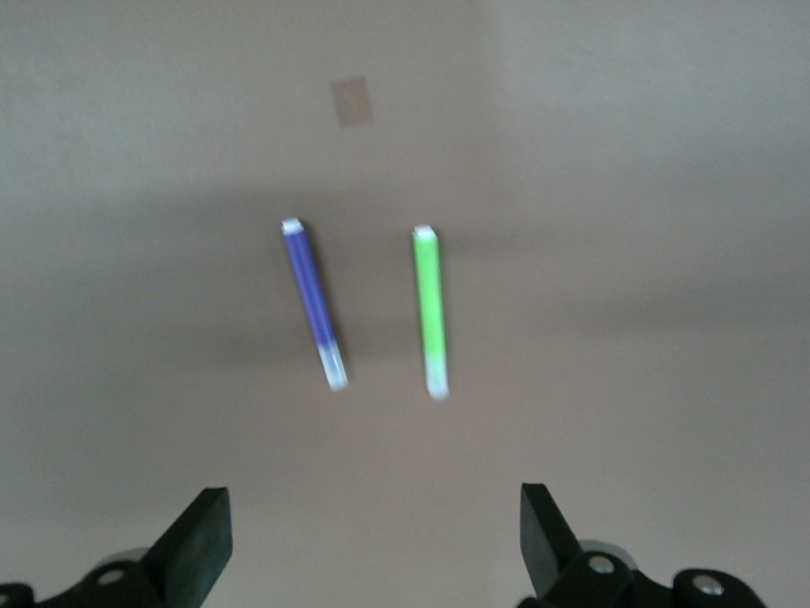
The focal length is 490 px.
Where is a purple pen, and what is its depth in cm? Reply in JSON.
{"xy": [313, 304], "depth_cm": 36.8}
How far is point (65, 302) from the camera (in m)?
0.38
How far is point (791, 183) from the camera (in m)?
0.34
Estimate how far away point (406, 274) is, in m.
0.37
